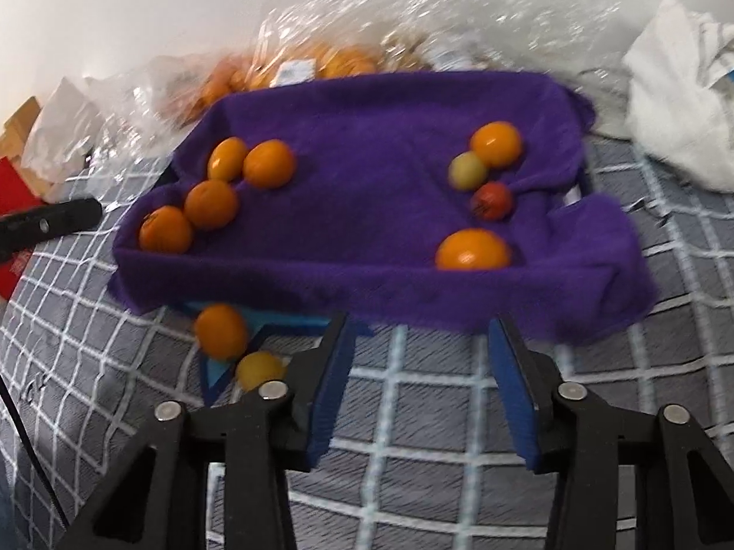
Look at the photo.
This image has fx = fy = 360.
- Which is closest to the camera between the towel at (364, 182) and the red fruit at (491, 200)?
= red fruit
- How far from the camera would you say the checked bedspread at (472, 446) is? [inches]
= 5.6
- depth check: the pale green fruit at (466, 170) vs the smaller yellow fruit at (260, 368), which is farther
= pale green fruit
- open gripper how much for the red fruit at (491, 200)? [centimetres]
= 2.5
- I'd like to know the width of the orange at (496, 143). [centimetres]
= 3.4
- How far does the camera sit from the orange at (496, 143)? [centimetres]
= 23.6
